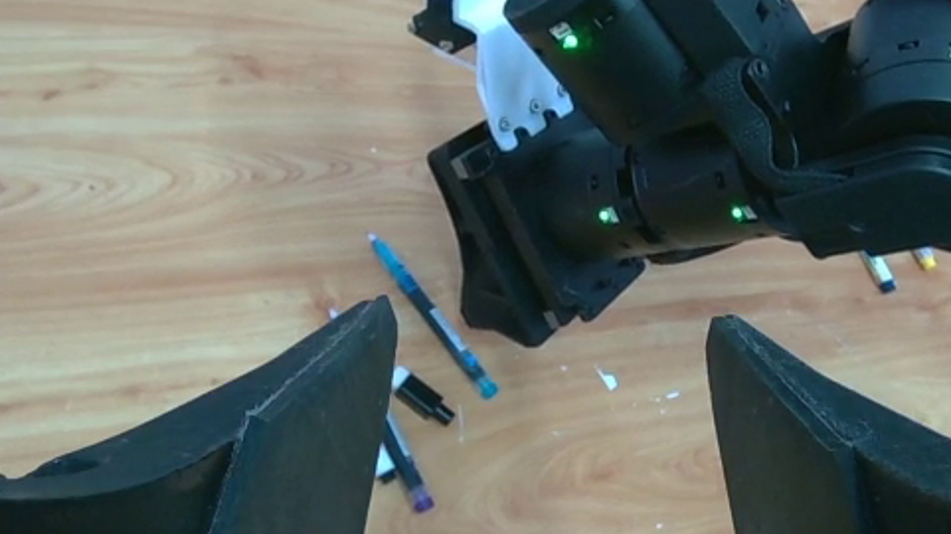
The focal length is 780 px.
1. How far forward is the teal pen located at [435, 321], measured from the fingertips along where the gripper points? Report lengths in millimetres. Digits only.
160
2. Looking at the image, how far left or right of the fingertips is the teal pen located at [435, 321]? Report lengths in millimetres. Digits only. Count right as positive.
-69
